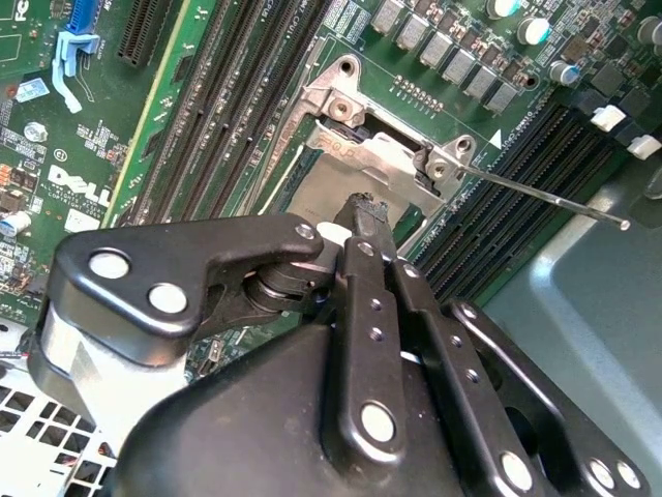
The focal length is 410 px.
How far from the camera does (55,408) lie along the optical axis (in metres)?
0.243

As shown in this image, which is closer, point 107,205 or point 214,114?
point 214,114

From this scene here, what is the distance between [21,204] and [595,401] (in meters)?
0.236

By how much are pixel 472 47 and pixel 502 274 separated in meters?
0.104

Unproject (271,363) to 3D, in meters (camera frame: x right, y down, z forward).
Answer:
(-0.010, 0.021, 0.071)

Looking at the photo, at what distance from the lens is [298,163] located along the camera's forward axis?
0.166 metres

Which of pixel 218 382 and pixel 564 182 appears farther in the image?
pixel 564 182

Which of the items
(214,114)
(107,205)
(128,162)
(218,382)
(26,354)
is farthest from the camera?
(26,354)

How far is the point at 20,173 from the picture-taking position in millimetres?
166

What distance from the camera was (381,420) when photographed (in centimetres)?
6.3

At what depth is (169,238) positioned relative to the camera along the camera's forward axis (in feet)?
0.273

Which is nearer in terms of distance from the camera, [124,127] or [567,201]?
[567,201]

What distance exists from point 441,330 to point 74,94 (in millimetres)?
155

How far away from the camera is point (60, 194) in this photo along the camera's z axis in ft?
0.567

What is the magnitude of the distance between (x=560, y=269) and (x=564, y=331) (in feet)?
0.108

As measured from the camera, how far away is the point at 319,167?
0.160 meters

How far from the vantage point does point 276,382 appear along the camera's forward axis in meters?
0.068

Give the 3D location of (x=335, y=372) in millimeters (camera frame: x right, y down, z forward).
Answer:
(1, 22, 72)

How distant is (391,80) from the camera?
15.2 centimetres

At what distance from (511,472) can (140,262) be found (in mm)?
72

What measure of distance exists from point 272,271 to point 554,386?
3.02 inches

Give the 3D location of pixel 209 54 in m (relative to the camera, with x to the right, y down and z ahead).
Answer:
(-0.042, -0.067, 0.143)

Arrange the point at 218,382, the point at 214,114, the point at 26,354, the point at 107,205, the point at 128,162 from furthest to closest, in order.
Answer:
the point at 26,354
the point at 107,205
the point at 214,114
the point at 128,162
the point at 218,382
